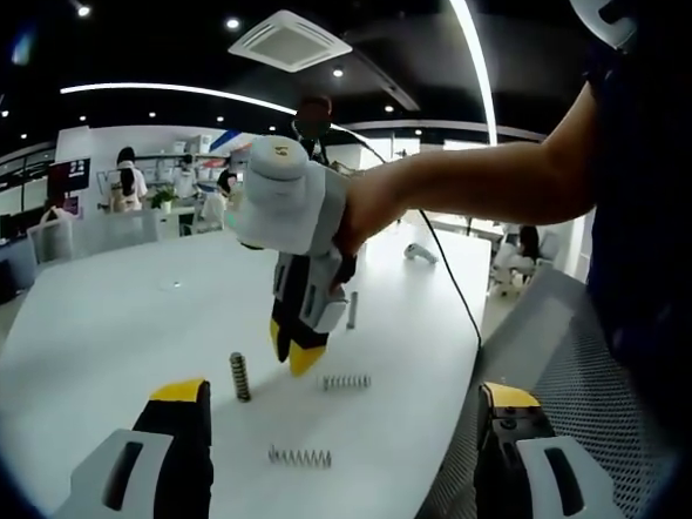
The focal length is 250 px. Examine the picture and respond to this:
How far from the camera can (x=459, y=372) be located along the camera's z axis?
0.28m

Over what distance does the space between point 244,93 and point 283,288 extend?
477.7cm

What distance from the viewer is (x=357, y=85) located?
11.511ft

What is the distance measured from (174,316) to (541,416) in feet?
1.55

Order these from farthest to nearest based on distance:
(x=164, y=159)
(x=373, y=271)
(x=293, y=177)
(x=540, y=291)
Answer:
(x=164, y=159) > (x=373, y=271) > (x=540, y=291) > (x=293, y=177)

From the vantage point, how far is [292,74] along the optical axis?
313.9cm

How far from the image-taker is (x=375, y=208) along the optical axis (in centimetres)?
18.7

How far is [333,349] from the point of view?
324mm

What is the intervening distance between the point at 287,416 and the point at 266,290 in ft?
1.08

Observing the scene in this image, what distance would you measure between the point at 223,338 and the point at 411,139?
5756mm

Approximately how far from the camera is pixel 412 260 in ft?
2.81

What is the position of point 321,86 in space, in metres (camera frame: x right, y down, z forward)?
(-0.438, -3.057, 3.595)

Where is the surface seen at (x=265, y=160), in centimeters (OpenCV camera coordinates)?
(-4.5, -5.5, 12.5)

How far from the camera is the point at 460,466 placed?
14.7cm

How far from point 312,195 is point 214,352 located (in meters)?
0.26

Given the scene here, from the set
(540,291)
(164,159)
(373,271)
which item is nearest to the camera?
(540,291)

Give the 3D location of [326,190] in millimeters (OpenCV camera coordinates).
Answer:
(-13, -45, 160)

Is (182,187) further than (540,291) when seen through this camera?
Yes

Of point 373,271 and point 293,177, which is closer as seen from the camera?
point 293,177

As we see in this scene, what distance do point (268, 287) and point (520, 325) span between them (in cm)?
48.2

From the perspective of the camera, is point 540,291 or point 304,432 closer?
point 304,432

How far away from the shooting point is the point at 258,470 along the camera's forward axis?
5.35 inches

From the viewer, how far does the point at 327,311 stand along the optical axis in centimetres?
18.6
